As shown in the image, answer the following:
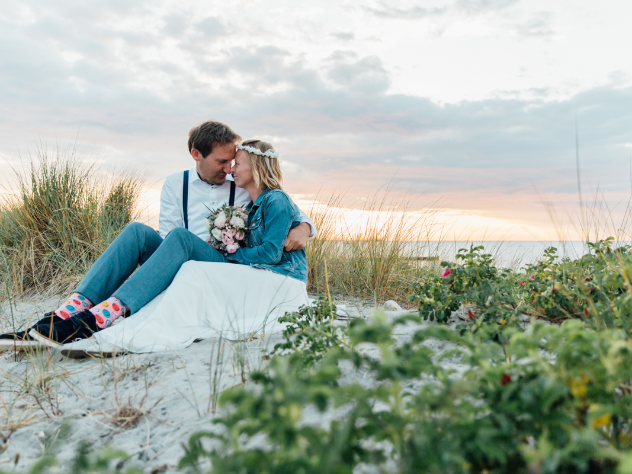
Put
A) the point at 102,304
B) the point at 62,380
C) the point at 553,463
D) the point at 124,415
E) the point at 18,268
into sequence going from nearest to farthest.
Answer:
the point at 553,463
the point at 124,415
the point at 62,380
the point at 102,304
the point at 18,268

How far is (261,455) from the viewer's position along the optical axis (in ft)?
2.98

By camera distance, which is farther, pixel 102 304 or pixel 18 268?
pixel 18 268

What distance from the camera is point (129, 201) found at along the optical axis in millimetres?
6445

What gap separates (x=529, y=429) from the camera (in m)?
1.02

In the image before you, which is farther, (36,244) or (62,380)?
(36,244)

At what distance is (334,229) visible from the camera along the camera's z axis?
18.8 ft

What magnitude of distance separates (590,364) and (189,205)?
12.5ft

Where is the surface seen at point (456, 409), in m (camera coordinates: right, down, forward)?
(0.35, 0.43, 1.04)

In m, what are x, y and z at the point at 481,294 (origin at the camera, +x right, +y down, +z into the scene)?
(0.99, 0.34, 2.48)

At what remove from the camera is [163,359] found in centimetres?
247

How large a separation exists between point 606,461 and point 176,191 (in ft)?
13.2

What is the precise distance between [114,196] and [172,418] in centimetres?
529

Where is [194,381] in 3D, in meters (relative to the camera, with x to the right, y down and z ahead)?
(-0.60, 0.72, 2.10)

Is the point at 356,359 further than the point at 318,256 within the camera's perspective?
No

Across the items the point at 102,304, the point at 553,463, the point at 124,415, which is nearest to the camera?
the point at 553,463

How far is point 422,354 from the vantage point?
41.9 inches

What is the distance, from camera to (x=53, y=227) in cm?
542

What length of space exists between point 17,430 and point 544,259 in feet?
11.1

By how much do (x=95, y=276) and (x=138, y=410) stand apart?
5.19 ft

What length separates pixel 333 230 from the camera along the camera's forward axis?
226 inches

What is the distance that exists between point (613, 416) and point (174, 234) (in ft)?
9.17

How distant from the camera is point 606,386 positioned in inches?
41.2
